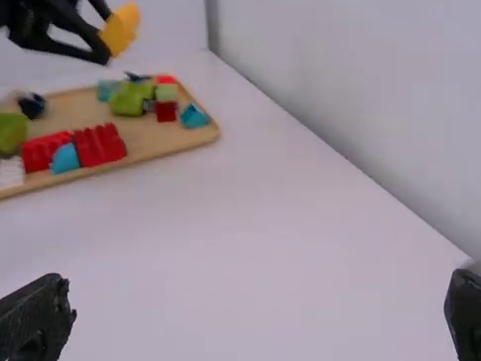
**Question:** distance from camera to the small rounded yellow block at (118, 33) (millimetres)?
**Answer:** The range from the camera to the small rounded yellow block at (118, 33) is 351 mm.

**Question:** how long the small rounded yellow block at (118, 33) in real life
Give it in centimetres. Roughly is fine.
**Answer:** Physically, the small rounded yellow block at (118, 33) is about 5 cm in length.

